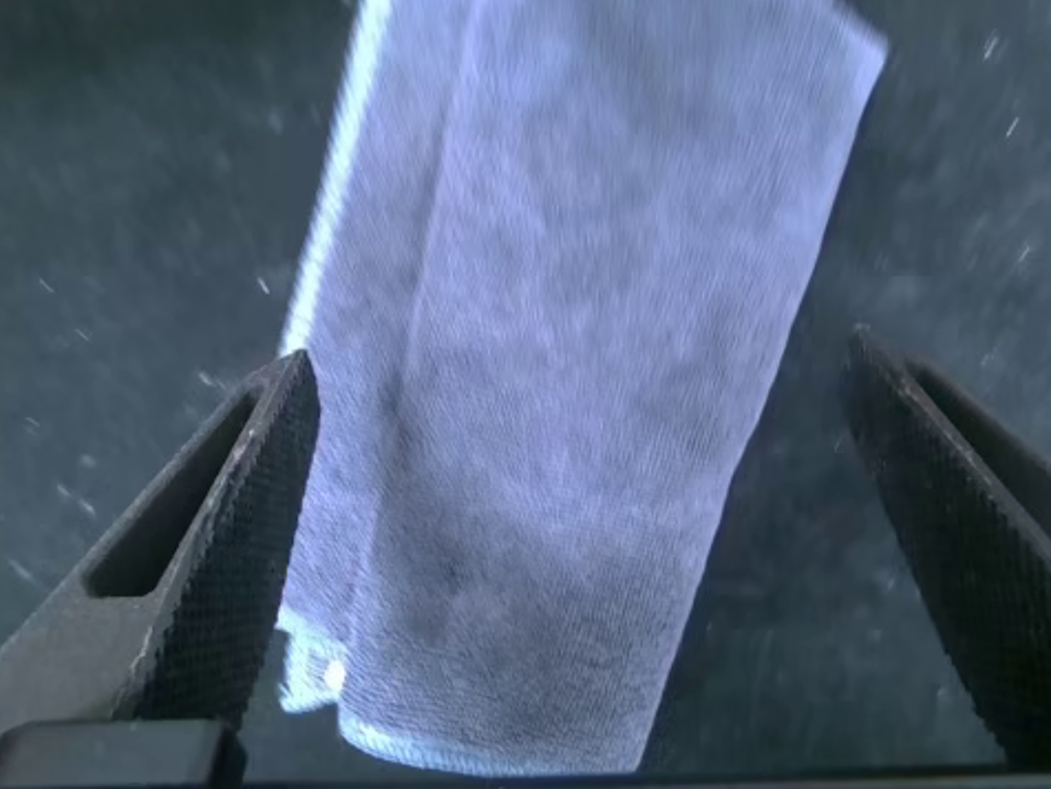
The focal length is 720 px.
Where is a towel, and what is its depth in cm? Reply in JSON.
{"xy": [588, 257], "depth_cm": 14.3}
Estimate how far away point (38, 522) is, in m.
0.168
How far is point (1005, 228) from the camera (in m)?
0.165
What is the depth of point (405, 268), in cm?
14.6
